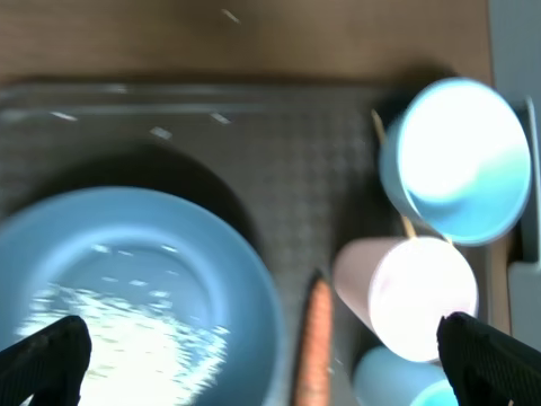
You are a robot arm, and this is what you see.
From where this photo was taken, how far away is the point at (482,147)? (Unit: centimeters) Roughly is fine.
31 cm
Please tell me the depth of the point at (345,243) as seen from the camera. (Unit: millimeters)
309 mm
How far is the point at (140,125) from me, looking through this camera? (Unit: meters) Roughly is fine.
0.27 m
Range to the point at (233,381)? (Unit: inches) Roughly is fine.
11 in
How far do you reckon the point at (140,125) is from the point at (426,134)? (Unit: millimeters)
236 mm
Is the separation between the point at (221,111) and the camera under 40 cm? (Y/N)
Y
